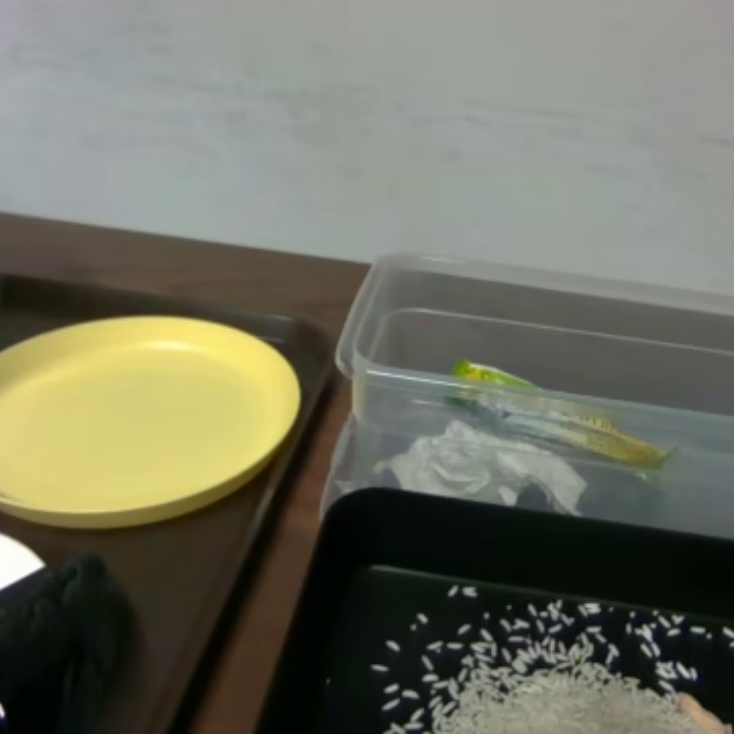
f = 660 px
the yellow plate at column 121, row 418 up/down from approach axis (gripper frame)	11 centimetres down
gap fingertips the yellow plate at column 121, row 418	33 centimetres
